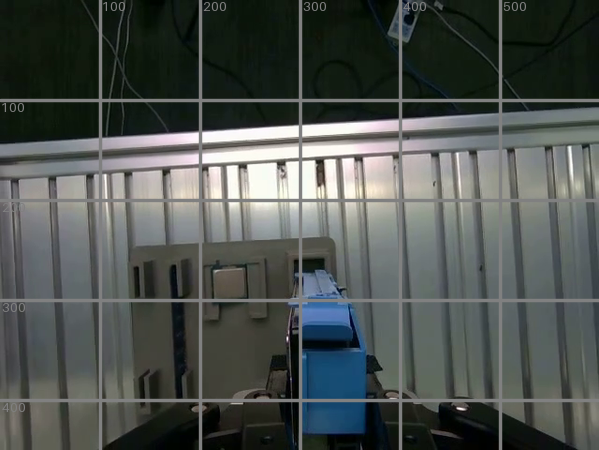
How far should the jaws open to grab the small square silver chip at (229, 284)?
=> 3.3 cm
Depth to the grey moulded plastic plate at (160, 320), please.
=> 37.4 cm
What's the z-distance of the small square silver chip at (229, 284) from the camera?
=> 36.5 cm
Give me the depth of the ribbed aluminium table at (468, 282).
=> 38.5 cm
